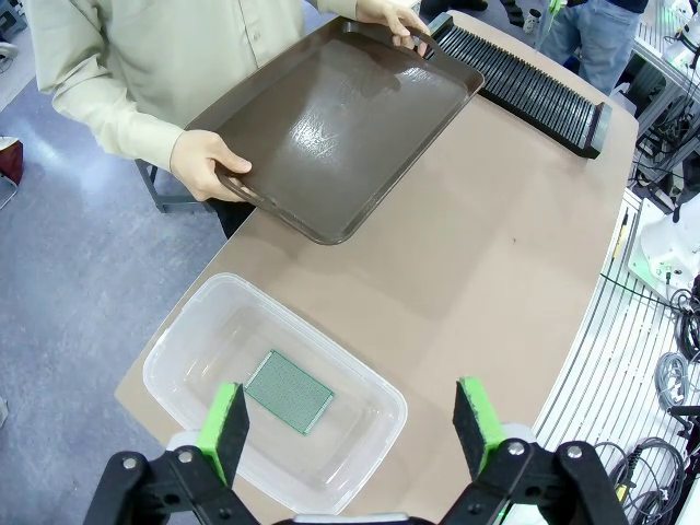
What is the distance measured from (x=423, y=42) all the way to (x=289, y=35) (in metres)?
0.232

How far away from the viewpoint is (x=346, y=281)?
62.9 centimetres

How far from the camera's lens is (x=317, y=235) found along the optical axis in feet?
1.543

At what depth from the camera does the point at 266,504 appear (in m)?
0.515

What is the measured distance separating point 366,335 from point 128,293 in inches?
51.40

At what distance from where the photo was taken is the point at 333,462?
0.539 meters

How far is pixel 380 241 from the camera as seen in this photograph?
2.143 feet

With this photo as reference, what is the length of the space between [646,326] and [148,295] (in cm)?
171.9

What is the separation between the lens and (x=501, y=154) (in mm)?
723

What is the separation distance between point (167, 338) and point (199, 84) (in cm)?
38.5

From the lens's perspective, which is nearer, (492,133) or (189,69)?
(189,69)

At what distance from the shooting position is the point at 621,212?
33.97 inches

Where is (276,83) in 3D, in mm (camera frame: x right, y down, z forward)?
(-120, -297, 582)

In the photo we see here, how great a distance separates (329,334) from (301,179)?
9.38 inches

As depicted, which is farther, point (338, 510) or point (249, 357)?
point (249, 357)

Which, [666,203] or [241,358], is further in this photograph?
[666,203]

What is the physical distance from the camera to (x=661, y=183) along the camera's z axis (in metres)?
1.689

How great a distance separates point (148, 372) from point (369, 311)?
1.124ft

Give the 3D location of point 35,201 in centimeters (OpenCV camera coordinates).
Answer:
(-169.1, -35.3, 161.2)

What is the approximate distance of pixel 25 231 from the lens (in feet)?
5.101

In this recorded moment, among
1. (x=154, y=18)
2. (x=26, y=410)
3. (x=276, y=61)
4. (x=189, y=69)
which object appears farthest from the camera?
(x=26, y=410)

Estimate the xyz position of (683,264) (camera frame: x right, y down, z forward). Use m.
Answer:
(0.814, -0.009, 0.719)

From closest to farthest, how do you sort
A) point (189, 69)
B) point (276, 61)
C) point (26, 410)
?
point (189, 69) < point (276, 61) < point (26, 410)
